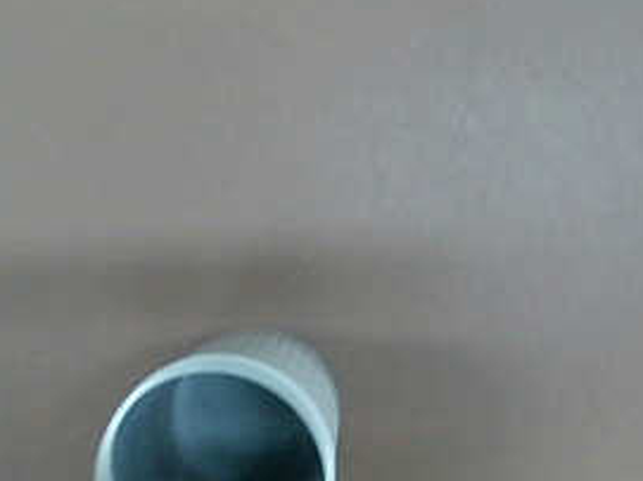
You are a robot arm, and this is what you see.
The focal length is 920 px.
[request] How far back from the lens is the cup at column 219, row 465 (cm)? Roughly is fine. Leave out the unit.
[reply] 40
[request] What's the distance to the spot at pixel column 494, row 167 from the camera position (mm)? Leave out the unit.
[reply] 393
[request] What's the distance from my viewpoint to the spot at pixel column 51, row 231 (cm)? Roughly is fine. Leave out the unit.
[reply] 41
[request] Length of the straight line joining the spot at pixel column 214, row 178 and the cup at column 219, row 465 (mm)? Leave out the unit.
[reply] 124
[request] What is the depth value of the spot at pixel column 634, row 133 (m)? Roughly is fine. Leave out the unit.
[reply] 0.39
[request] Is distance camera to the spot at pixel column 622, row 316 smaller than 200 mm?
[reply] nope
